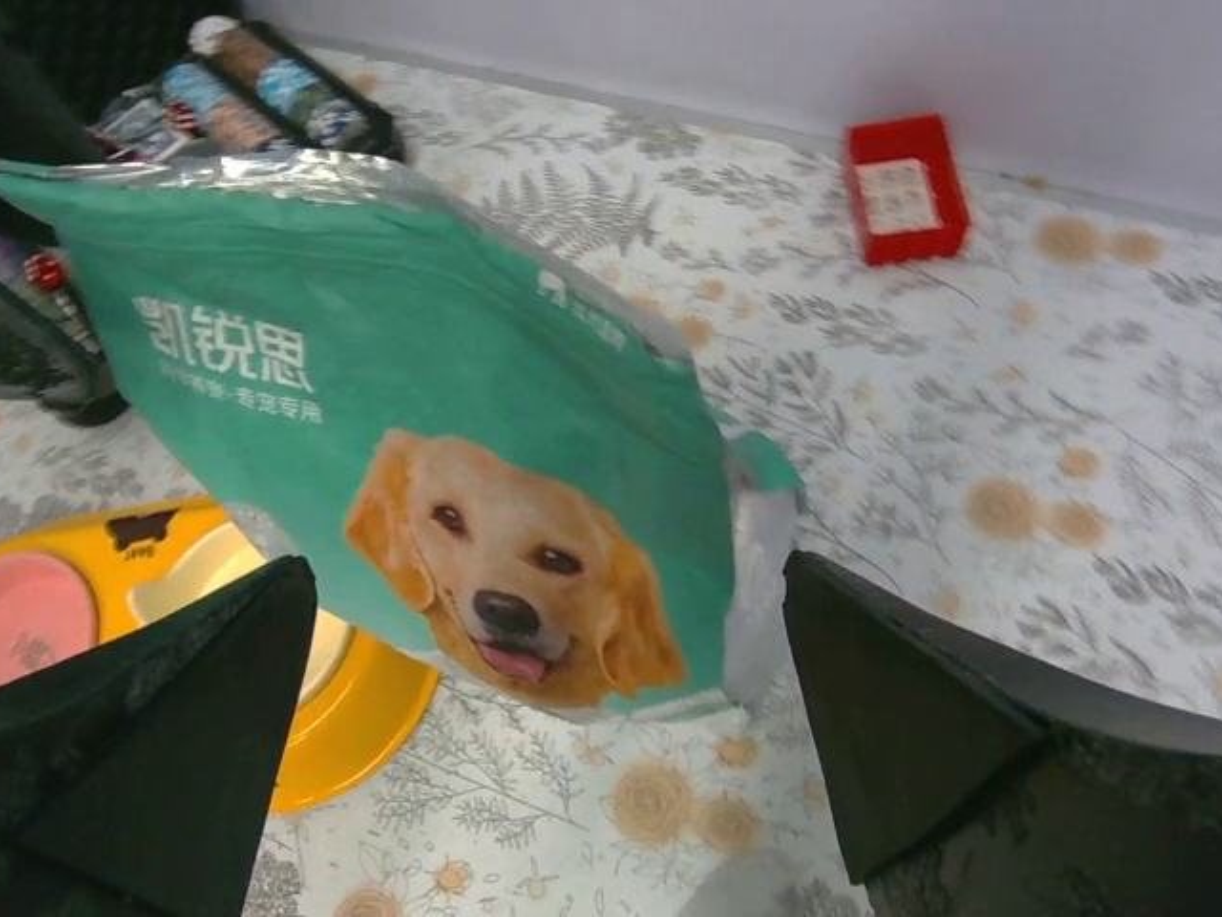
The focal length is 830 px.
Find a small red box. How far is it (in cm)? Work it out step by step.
Pixel: (904, 186)
Edge pixels: (850, 202), (960, 179)
Apparent size = √((960 − 850)² + (202 − 179)²) = 112 px
Real size ≈ 7.2 cm
Depth = focal length × real size / apparent size = 830 × 7.2 / 112 = 53.4 cm
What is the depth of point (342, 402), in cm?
23.8
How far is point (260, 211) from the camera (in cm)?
19.5
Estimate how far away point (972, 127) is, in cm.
56.8
